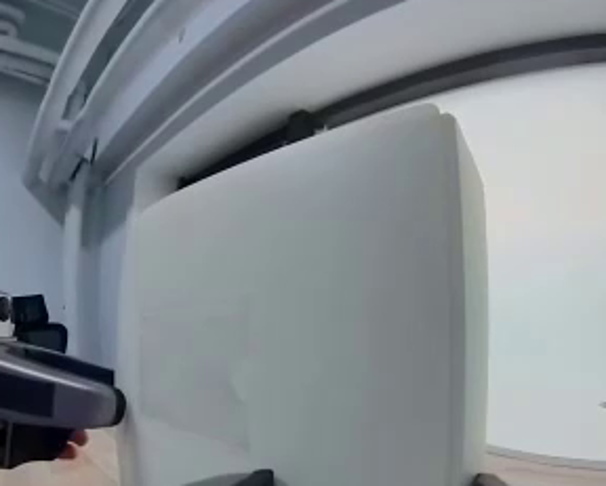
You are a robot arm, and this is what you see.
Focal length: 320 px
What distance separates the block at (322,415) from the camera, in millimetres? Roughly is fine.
Around 85 millimetres.
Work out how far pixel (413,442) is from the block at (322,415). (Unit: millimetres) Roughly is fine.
~28 millimetres
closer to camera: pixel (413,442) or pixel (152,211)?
Closer: pixel (413,442)
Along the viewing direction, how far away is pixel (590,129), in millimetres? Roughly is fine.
The depth is 683 millimetres.
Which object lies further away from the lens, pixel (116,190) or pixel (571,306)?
I think pixel (116,190).
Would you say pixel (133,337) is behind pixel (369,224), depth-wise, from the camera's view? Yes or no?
Yes.
